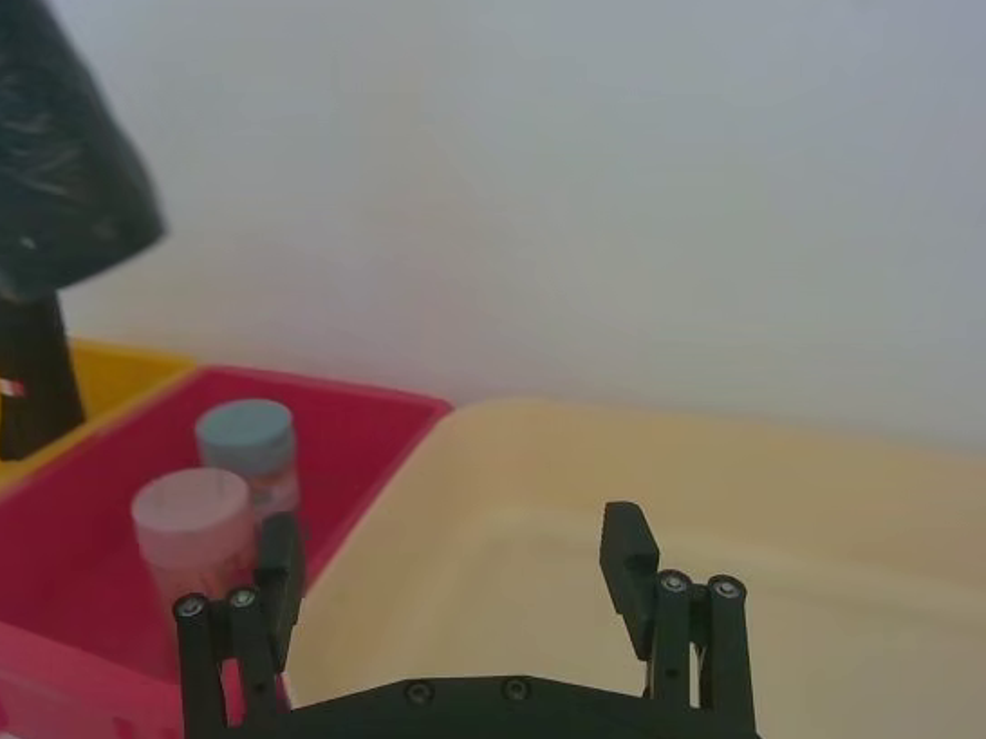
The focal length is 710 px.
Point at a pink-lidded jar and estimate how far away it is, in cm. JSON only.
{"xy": [194, 512], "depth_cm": 30.1}
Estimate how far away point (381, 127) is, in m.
0.412
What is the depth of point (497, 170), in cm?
39.8
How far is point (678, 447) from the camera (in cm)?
38.7
